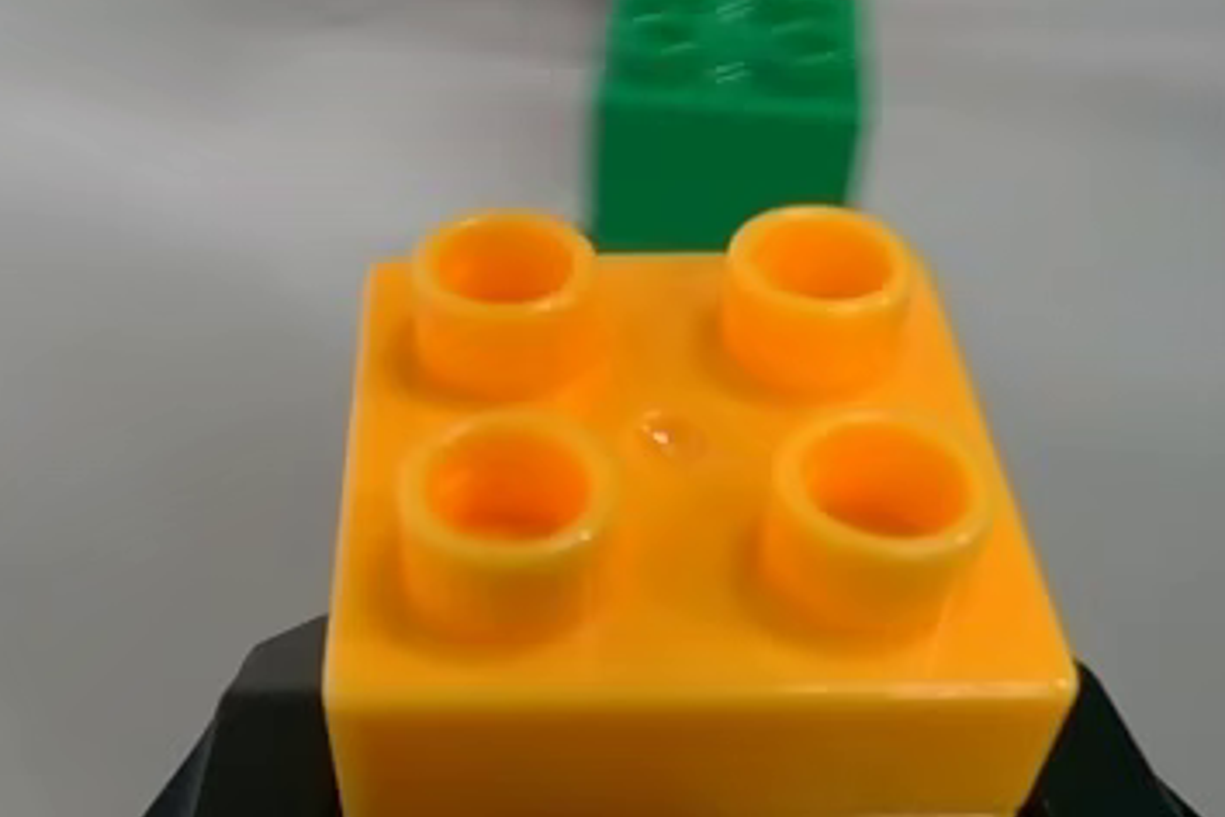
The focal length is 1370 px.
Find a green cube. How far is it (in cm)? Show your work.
Pixel: (738, 81)
Opposite edges: (596, 102), (869, 110)
Apparent span = √((869 - 596)² + (110 - 102)²) = 273 px
Actual span ≈ 3.1 cm
Depth = focal length · actual span / apparent span = 1370 · 3.1 / 273 = 15.6 cm
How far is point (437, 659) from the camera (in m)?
0.062
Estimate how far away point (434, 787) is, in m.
0.065
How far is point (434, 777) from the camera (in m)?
0.064
